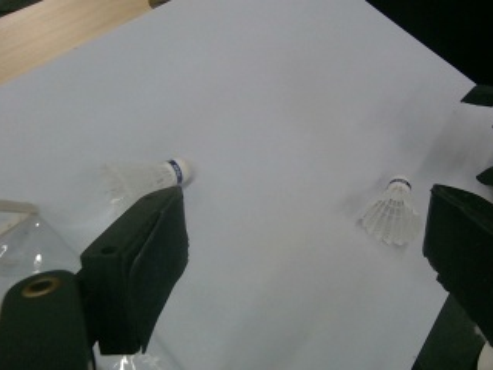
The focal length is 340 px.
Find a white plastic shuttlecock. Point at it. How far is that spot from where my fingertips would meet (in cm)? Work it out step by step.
Where the fingertips would meet: at (301, 207), depth ≈ 11.4 cm
White plastic shuttlecock: at (392, 222), depth ≈ 38.7 cm
Forward = object depth - fingertip depth = 38.7 - 11.4 = 27.3 cm
Right of the fingertips ≈ 12.8 cm
Down from the fingertips ≈ 3.6 cm
Straight-line distance = sqrt(forward^2 + right^2 + down^2) = sqrt(27.3^2 + 12.8^2 + 3.6^2) = 30.4 cm
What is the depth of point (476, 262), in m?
0.07
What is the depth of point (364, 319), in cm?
33.4
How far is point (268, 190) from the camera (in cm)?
36.5
